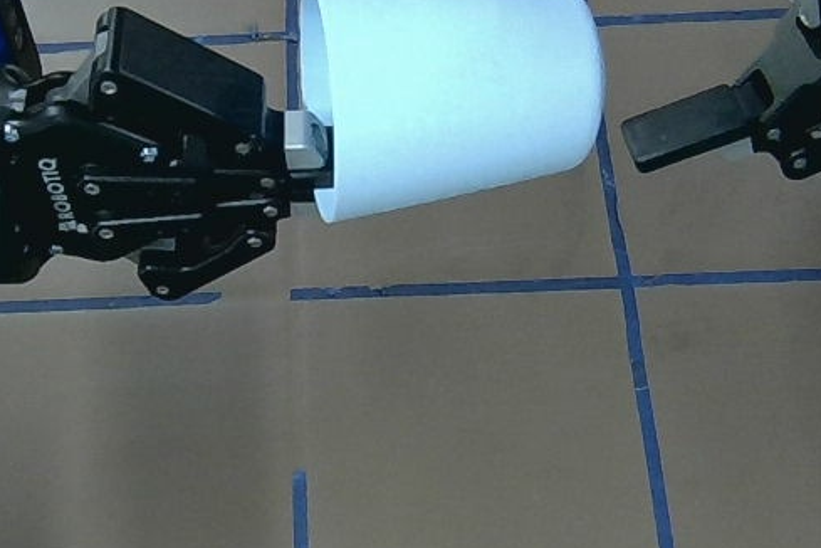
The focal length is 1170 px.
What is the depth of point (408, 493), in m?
0.815
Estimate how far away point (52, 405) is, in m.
0.861
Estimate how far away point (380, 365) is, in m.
0.860
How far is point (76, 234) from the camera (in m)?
0.418
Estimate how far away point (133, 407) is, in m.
0.858
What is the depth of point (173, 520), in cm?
81.9
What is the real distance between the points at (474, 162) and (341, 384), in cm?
51.0
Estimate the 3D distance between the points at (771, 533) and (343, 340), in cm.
32.2
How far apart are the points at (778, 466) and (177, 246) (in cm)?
55.2
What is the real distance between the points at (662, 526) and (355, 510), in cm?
20.9
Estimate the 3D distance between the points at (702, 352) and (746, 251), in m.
0.090
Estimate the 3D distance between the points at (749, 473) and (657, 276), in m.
0.158
